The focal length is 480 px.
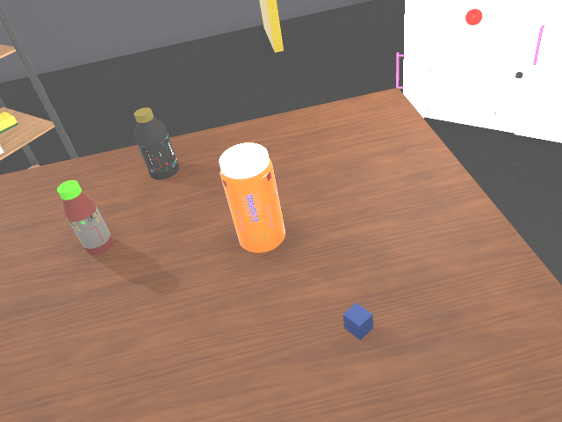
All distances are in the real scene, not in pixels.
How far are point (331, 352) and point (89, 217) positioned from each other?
0.404 m

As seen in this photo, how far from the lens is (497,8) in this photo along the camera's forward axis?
2.166 meters

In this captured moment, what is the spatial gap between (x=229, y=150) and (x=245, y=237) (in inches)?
4.97

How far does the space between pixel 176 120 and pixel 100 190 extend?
2042 mm

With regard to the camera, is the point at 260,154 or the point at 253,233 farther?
the point at 253,233

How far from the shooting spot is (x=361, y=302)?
610 millimetres

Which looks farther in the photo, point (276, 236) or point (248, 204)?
point (276, 236)

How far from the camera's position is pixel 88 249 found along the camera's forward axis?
2.448 feet

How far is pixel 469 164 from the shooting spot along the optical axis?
2.133m

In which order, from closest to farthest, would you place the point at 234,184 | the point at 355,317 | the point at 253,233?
the point at 355,317, the point at 234,184, the point at 253,233

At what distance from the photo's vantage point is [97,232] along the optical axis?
0.731m

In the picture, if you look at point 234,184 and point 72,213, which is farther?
point 72,213

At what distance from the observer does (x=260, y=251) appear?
69.3 centimetres

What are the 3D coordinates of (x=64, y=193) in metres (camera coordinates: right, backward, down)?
(-0.306, -0.682, -0.024)

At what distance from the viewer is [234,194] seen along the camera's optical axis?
0.632m

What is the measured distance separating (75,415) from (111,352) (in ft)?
0.269

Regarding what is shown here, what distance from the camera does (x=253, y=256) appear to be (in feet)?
2.299

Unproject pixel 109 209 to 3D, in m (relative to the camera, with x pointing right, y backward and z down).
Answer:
(-0.299, -0.838, -0.002)

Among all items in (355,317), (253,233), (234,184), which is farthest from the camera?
(253,233)

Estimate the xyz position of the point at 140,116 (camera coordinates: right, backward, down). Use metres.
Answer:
(-0.238, -0.814, -0.159)

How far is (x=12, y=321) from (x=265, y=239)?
1.219 ft

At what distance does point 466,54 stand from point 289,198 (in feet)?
6.452

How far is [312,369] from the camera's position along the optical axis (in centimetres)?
55.0
